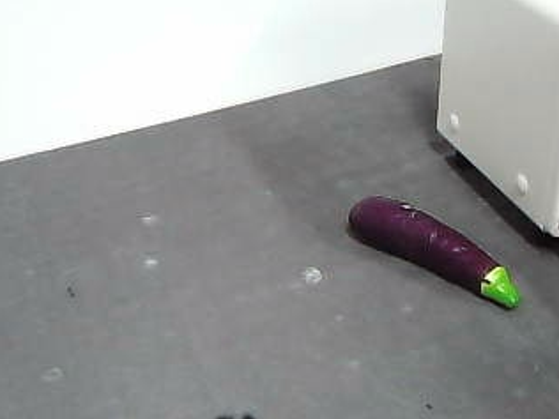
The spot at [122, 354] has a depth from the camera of 61.6 cm.
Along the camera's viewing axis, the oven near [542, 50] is 61.9 cm out.
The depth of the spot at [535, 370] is 57.7 cm.
